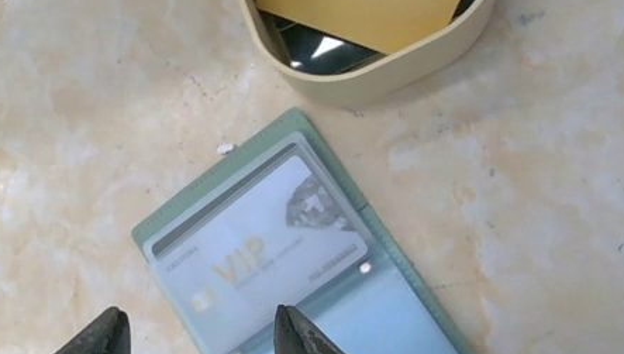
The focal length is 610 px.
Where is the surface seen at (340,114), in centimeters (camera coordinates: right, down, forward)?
(1.2, -2.8, 29.3)

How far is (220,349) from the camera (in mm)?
269

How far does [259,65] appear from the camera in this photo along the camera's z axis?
0.308 metres

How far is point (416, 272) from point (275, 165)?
7.7cm

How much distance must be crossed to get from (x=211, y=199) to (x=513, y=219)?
13.0 centimetres

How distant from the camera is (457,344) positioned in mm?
254

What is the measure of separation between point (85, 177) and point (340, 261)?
0.491 feet

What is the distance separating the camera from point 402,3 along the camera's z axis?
278 millimetres

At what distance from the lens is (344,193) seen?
0.272 m

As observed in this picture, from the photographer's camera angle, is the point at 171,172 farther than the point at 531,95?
Yes

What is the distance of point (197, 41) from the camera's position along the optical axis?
319 mm

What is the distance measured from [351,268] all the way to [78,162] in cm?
16.2

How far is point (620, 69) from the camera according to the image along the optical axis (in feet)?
0.883

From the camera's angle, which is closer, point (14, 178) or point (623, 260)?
point (623, 260)

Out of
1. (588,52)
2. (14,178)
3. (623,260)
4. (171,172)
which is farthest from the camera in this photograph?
(14,178)

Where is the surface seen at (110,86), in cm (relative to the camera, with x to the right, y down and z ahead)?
(-11.1, -5.0, 32.7)

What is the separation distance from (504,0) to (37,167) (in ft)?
0.820

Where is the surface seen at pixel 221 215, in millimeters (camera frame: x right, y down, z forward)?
(-42, 18, 279)

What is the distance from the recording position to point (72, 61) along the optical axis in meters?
0.337

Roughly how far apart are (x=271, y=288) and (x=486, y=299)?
0.090 m

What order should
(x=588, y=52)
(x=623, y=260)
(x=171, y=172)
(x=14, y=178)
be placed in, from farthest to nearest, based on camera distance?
(x=14, y=178) → (x=171, y=172) → (x=588, y=52) → (x=623, y=260)

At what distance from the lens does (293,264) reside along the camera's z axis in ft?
0.882

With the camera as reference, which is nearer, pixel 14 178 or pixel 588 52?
pixel 588 52
